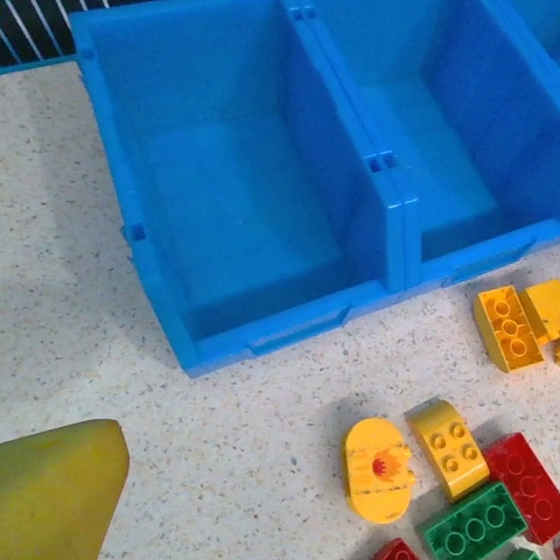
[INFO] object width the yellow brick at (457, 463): 3.4 centimetres
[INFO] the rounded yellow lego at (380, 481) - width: 4.0 centimetres
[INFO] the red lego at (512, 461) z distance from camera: 31.3 centimetres
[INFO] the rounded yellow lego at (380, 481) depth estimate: 28.5 centimetres
